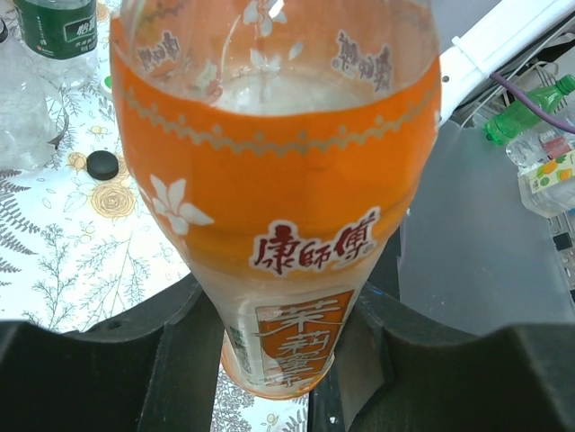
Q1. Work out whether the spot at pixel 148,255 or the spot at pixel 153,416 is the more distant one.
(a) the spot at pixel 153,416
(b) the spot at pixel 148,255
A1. b

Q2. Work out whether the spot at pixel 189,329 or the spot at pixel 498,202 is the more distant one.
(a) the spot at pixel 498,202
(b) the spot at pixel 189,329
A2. a

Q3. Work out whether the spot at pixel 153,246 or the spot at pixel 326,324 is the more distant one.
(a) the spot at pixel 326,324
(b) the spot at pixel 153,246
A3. b

